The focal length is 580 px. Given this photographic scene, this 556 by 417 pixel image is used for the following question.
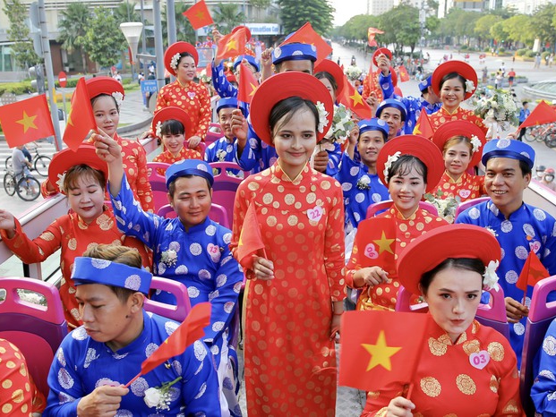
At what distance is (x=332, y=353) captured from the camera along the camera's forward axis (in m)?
2.92

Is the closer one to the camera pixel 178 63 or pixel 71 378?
pixel 71 378

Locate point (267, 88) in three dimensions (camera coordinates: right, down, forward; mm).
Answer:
(-50, -566, 2720)

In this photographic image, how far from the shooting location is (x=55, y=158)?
3.17m

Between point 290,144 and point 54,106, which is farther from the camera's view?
point 54,106

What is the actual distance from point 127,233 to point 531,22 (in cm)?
5654

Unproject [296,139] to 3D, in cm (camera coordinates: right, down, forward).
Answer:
(9, -32, 263)

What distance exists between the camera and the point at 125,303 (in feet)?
6.93

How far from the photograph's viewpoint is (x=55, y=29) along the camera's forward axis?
50226 mm

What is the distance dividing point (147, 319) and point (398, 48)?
60113 millimetres

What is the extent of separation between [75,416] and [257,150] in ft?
7.08

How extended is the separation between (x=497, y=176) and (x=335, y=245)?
1.06 metres

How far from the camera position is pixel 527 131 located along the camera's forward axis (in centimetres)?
2052

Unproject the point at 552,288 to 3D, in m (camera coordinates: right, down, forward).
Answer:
(1.11, 0.32, 2.31)

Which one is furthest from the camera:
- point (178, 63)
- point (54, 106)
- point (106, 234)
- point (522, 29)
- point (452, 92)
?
point (522, 29)

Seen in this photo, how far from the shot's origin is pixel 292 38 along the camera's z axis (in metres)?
5.03

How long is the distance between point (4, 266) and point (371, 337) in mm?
4513

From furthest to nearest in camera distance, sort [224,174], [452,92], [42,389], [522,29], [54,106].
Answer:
[522,29] → [54,106] → [452,92] → [224,174] → [42,389]

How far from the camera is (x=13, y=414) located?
2047mm

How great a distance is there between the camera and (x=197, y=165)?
3276mm

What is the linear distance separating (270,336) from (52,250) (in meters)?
1.33

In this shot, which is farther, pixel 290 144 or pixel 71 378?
pixel 290 144

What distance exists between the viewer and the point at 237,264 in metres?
3.15
